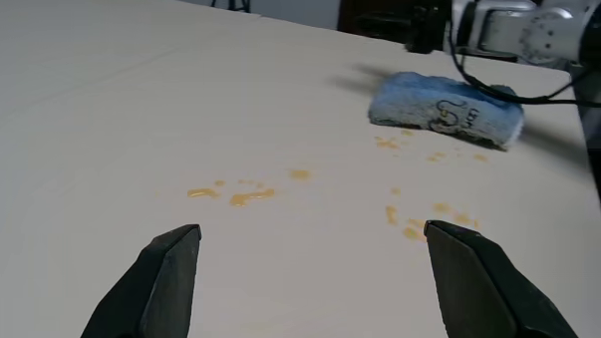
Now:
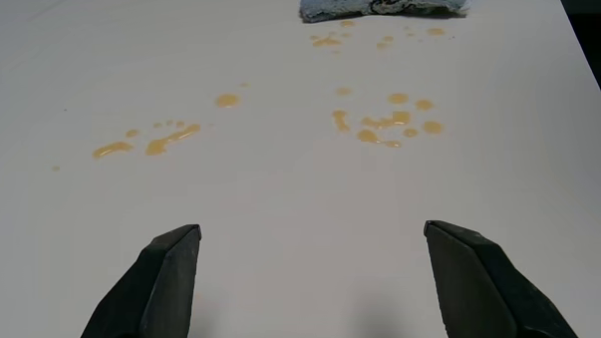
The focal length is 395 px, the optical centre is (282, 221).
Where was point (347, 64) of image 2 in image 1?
[402, 168]
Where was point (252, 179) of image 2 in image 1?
[313, 246]
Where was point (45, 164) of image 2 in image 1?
[146, 191]
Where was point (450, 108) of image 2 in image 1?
[482, 226]
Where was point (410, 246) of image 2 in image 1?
[433, 332]
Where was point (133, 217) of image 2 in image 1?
[213, 253]
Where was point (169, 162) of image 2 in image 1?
[247, 215]
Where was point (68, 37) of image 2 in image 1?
[173, 88]
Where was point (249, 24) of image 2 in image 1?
[325, 113]
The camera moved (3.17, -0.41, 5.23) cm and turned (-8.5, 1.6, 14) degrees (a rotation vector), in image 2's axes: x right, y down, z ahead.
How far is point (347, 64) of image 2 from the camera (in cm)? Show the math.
In image 1: (402, 168)
Lens distortion: small
With the camera's turn undone = (402, 168) rotated by (8.5, -1.6, -14) degrees = (370, 81)
Parallax in x = 370 - 347 = 23 px
Pixels from centre = 370 - 282 = 88 px
Depth = (focal length * move right - pixels from centre * move ahead) / parallax = (395 * 3.17 - 88 * 5.23) / 23 = (1252.15 - 460.24) / 23 = 791.91 / 23 = 34.4 cm
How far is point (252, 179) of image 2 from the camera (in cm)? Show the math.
In image 1: (313, 246)
Lens distortion: small
With the camera's turn undone = (313, 246) rotated by (8.5, -1.6, -14) degrees = (300, 181)
Parallax in x = 300 - 252 = 48 px
Pixels from centre = 300 - 282 = 18 px
Depth = (focal length * move right - pixels from centre * move ahead) / parallax = (395 * 3.17 - 18 * 5.23) / 48 = (1252.15 - 94.14) / 48 = 1158.01 / 48 = 24.1 cm
